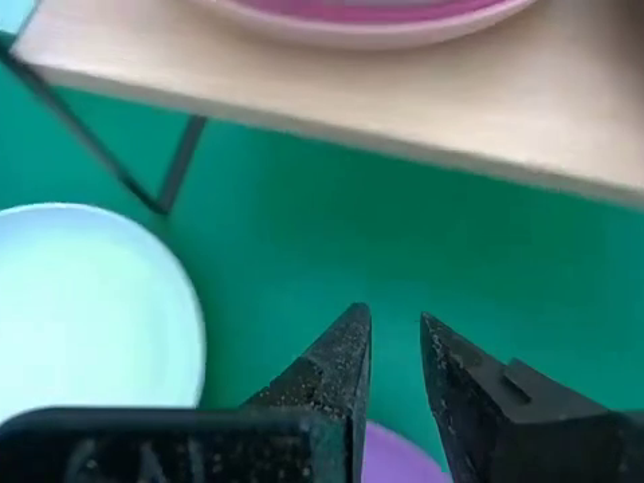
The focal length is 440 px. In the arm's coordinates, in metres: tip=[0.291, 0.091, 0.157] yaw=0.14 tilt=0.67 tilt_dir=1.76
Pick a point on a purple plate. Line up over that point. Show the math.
Purple plate: at (396, 463)
Spot straight below the gripper: (372, 355)
Error right in the image: about 0.012 m
Error up in the image: about -0.057 m
Image right, in the arm's axes = (cos(yaw), sin(yaw)) = (cos(0.14), sin(0.14)) = (0.990, 0.140)
Image up, in the arm's axes = (-sin(yaw), cos(yaw)) = (-0.140, 0.990)
Move = error right * image right + error up * image up = 0.012 * (0.990, 0.140) + (-0.057) * (-0.140, 0.990) = (0.020, -0.055) m
Target = tip + move = (0.291, 0.091) + (0.020, -0.055) = (0.311, 0.036) m
Length of the move = sqrt(0.020^2 + (-0.055)^2) = 0.059 m
Lined up before the move (within 0.02 m)? 0.059 >= 0.02, so no
